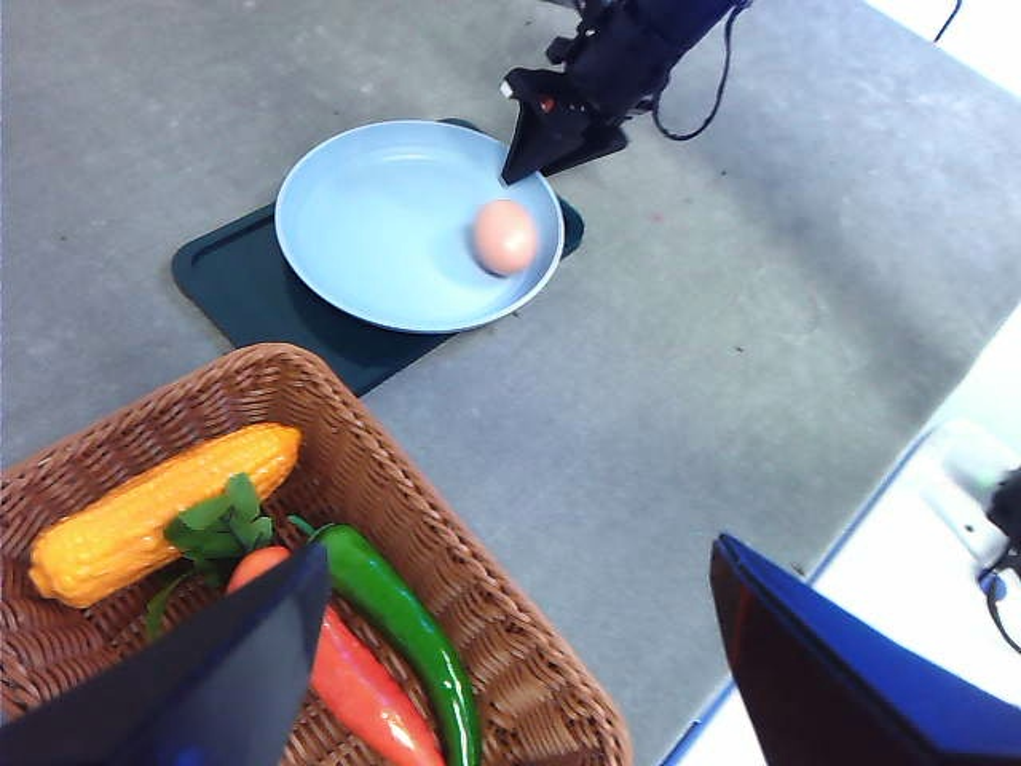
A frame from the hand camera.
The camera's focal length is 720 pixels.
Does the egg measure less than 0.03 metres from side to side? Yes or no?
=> No.
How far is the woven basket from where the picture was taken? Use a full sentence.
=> From where the picture was taken, the woven basket is about 0.346 metres away.
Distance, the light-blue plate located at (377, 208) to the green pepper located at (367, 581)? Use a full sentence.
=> Taking depth into account, the light-blue plate located at (377, 208) and the green pepper located at (367, 581) are 0.302 metres apart.
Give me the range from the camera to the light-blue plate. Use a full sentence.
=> The photo places the light-blue plate at a depth of 0.553 metres.
